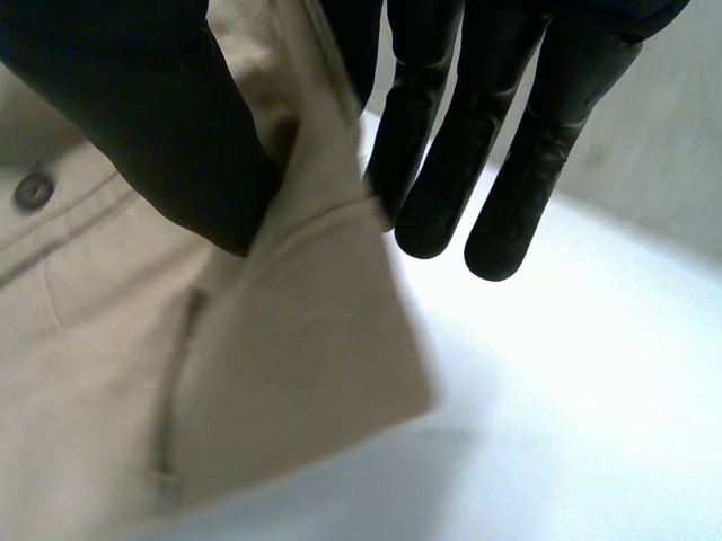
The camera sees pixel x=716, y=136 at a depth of 53 cm.
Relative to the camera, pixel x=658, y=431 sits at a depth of 28 cm.
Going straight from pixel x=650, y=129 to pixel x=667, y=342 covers 33 cm.
